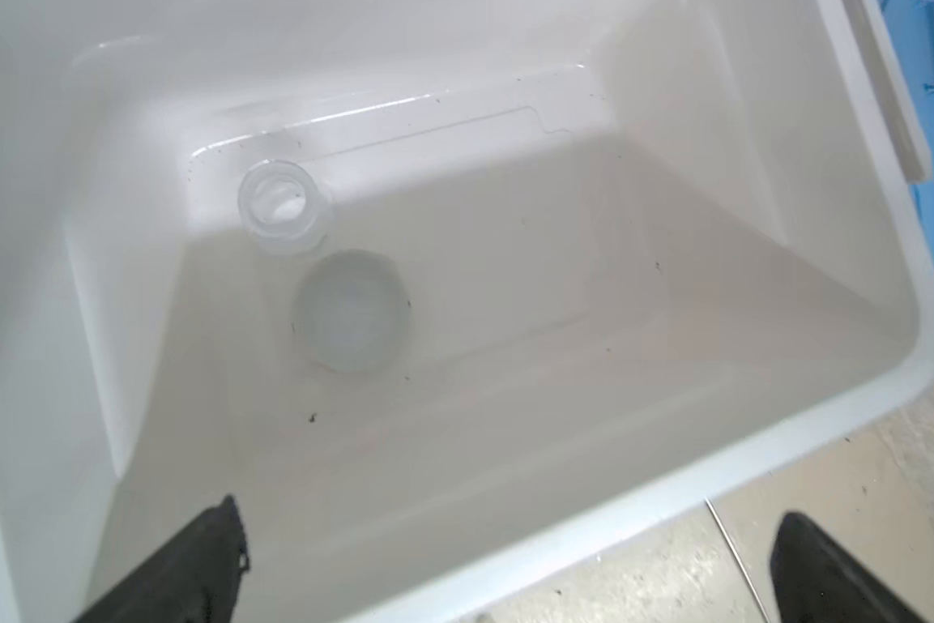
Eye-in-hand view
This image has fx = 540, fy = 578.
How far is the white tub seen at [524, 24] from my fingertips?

28.1 centimeters.

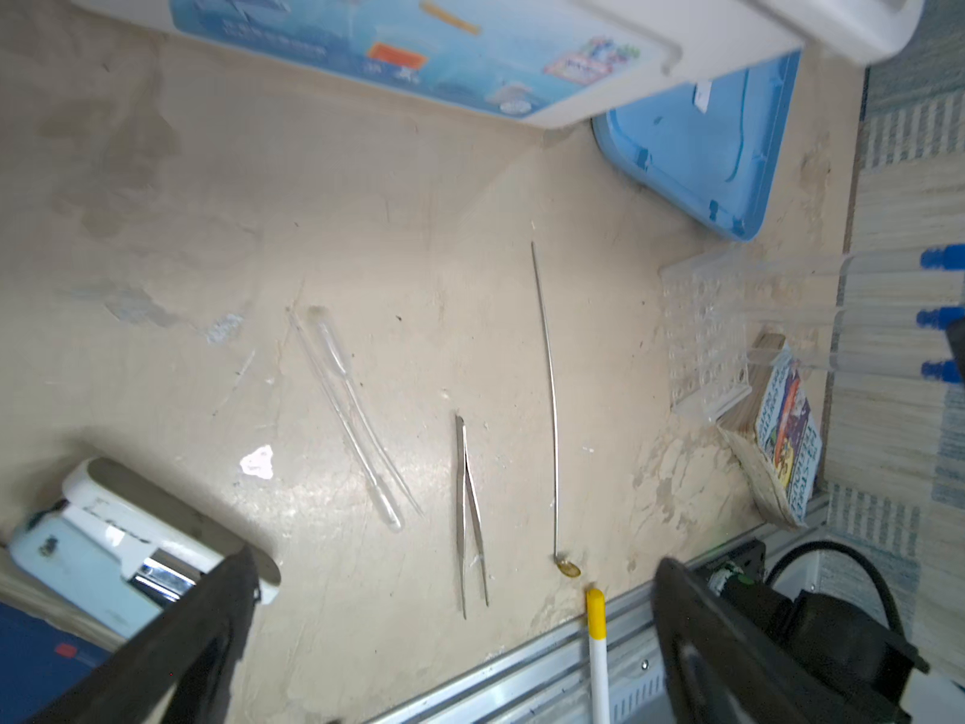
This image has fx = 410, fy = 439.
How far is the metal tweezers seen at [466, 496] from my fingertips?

19.9 centimeters.

